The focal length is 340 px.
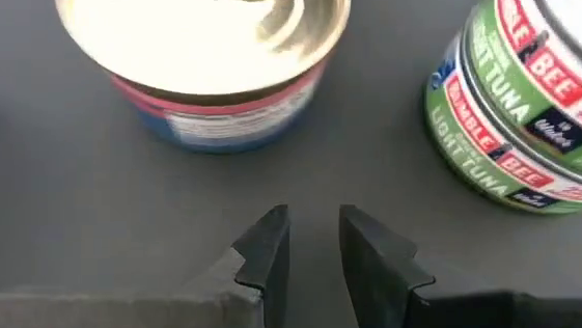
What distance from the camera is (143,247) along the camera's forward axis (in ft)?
0.36

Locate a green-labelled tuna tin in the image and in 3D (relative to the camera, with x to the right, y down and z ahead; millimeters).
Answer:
(524, 112), at (66, -15, 96)

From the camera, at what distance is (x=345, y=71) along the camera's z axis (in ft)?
0.50

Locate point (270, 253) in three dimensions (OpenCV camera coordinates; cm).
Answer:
(-0.4, 1.9, 7.1)

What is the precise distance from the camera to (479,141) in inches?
4.43

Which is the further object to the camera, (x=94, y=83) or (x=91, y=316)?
(x=94, y=83)

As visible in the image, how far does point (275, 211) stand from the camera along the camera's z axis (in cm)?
10.0

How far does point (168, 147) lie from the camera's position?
12.7 centimetres

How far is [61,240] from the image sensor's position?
10.9 centimetres

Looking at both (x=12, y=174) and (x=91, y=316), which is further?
(x=12, y=174)

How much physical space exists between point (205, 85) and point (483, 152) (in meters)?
0.09

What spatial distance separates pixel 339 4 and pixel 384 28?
76 mm

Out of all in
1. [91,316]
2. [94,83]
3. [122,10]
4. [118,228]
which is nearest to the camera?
[91,316]

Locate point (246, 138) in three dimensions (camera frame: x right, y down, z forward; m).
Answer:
(-0.016, -0.009, 0.117)

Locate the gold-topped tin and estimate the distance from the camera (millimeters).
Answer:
[202, 38], 90 millimeters

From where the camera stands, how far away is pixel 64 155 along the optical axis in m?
0.12

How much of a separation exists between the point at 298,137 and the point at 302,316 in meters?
0.07

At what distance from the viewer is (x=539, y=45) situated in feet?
0.29

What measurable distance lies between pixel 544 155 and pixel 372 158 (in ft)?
0.18
